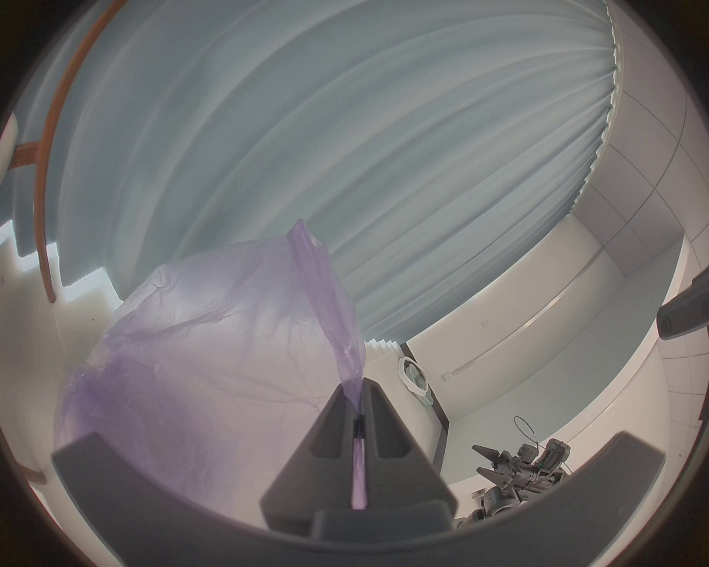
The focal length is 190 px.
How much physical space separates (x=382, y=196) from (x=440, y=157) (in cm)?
19.0

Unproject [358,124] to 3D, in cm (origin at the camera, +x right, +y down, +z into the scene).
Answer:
(0.8, -28.6, 27.9)

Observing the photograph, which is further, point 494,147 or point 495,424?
point 495,424

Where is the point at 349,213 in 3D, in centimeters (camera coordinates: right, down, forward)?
(-1.2, -18.7, 48.4)

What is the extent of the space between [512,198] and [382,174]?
0.68 meters

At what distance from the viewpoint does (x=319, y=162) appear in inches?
12.08

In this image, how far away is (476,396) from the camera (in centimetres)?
152.1

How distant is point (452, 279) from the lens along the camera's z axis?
1.10 metres

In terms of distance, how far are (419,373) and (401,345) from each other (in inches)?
14.58

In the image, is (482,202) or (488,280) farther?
(488,280)

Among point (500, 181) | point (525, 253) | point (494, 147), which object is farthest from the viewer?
point (525, 253)

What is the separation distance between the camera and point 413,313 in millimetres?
1275

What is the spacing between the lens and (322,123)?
0.944 feet

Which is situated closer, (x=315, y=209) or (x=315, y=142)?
(x=315, y=142)

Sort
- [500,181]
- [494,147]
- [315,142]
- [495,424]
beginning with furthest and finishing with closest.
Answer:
[495,424] > [500,181] > [494,147] > [315,142]

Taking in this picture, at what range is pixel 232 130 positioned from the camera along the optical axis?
23.0 centimetres

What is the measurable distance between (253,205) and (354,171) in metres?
0.26

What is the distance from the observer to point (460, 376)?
1.67m

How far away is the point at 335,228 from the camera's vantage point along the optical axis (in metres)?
0.50

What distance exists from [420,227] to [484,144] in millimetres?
334

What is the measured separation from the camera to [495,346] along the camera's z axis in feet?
5.12

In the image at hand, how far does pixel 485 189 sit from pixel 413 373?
169.5 centimetres

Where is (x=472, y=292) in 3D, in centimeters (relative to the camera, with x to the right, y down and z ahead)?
(112.9, 7.7, 164.7)
